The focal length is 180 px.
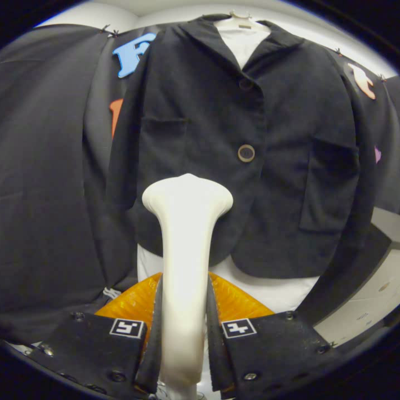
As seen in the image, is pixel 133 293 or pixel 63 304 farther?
pixel 63 304

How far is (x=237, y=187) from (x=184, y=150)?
9.8 cm

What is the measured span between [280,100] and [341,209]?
0.214 m

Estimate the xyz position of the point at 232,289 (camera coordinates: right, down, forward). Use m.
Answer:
(0.024, 0.071, 0.111)

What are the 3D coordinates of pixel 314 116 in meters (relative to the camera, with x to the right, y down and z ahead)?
(0.181, -0.150, 0.215)

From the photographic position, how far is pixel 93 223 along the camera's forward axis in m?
0.938

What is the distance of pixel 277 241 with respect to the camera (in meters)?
0.250

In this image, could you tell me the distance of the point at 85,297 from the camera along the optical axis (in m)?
0.909

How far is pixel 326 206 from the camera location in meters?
0.227

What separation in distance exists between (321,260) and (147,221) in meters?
0.308

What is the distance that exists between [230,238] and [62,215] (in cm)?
87.6

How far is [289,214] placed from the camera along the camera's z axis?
244mm

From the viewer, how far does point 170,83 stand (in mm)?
246

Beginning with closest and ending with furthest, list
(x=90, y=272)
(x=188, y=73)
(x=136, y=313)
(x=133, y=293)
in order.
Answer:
(x=136, y=313) < (x=133, y=293) < (x=188, y=73) < (x=90, y=272)

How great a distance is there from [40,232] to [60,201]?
21.6 cm

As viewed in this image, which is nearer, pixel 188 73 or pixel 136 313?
pixel 136 313

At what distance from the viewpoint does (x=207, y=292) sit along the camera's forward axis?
11.0 cm

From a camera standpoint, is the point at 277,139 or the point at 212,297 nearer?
the point at 212,297

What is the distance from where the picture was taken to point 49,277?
67.1 cm

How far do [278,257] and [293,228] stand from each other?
5.5 centimetres

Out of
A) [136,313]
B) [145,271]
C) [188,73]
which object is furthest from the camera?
[145,271]

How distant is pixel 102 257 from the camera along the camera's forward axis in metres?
1.051

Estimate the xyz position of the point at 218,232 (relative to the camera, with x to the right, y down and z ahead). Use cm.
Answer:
(2.8, 5.3, 26.2)
